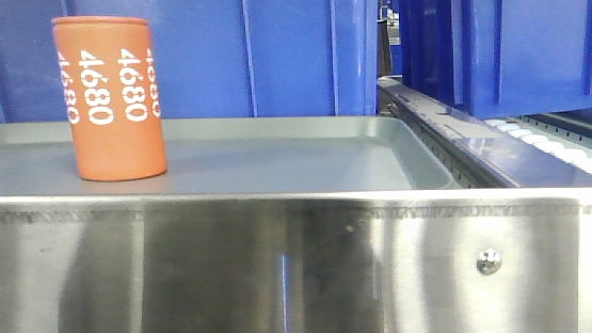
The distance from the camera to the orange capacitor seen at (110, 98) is 273 mm.
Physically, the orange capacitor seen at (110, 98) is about 83 mm in length.
